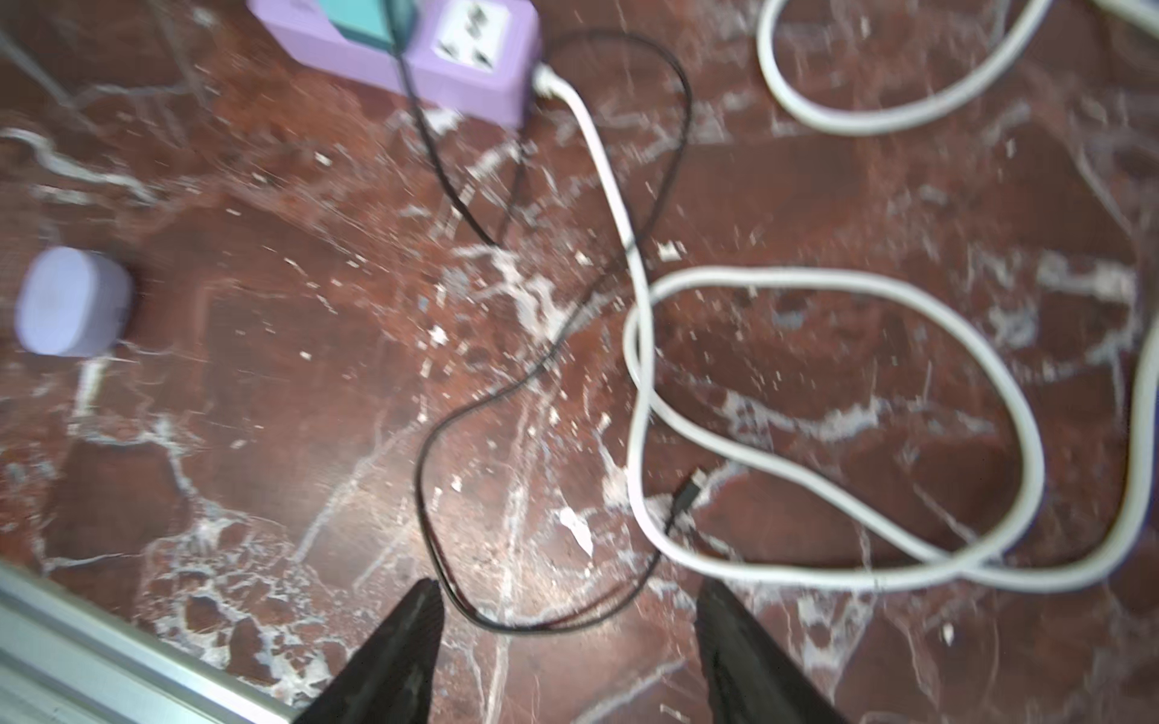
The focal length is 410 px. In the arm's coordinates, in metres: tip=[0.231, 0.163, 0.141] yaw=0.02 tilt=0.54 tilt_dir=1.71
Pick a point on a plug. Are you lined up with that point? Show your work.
Plug: at (686, 493)
Spot straight below the gripper: (585, 477)
Offset right in the image ≈ 0.056 m
Offset up in the image ≈ -0.006 m
Image right, in the arm's axes = (cos(yaw), sin(yaw)) = (cos(0.02), sin(0.02)) = (1.000, 0.020)
Image up, in the arm's axes = (-sin(yaw), cos(yaw)) = (-0.020, 1.000)
Move = offset right × image right + offset up × image up = 0.056 × (1.000, 0.020) + (-0.006) × (-0.020, 1.000) = (0.056, -0.005) m
Goal = tip + move = (0.231, 0.163) + (0.056, -0.005) = (0.287, 0.158) m
Length of the move = √(0.056² + (-0.005)²) = 0.056 m
Lined up (within 0.02 m)? 0.056 ≥ 0.02, so no
